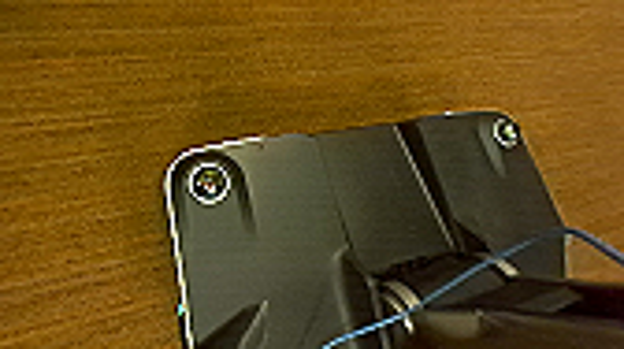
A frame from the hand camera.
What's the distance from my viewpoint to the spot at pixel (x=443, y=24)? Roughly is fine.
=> ~38 in
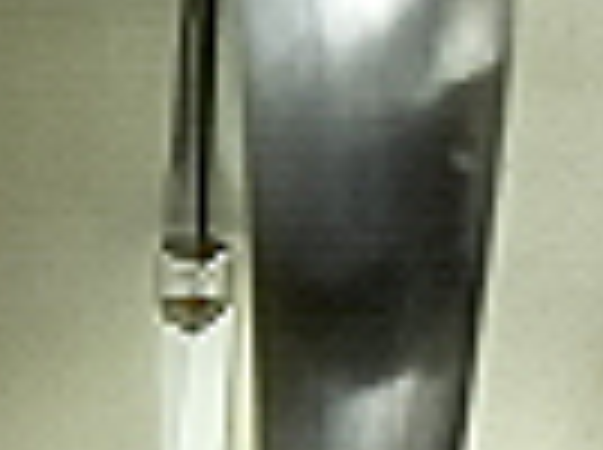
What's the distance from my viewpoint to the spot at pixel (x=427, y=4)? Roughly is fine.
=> ~12 in
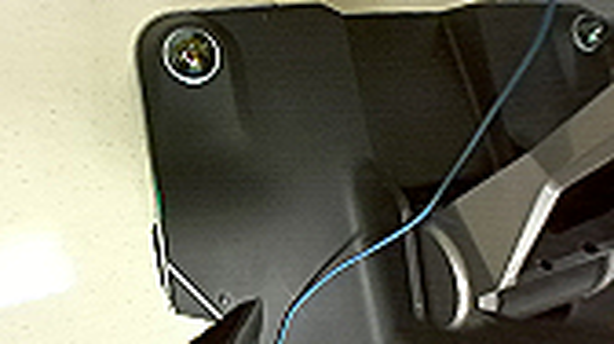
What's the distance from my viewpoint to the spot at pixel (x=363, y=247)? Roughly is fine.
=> ~13 in
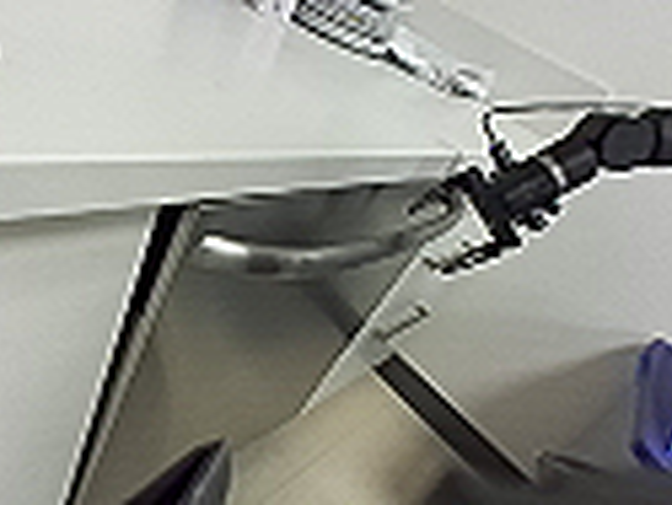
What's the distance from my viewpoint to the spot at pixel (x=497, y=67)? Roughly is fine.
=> ~50 in
